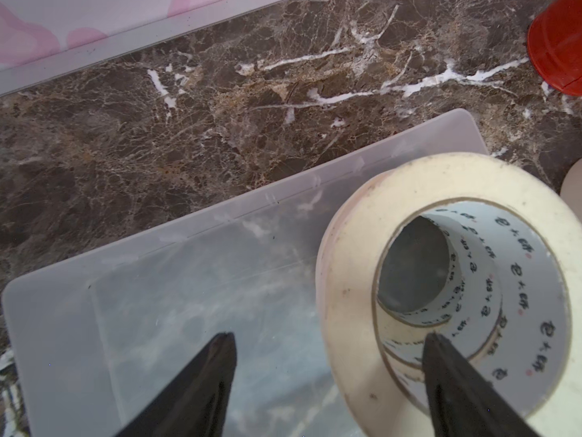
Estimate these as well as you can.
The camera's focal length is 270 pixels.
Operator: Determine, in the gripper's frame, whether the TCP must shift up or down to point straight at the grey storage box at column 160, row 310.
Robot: Down
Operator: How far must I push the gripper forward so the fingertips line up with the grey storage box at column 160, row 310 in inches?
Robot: 2.9 inches
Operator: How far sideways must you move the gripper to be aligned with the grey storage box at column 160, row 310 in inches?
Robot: Left 4.7 inches
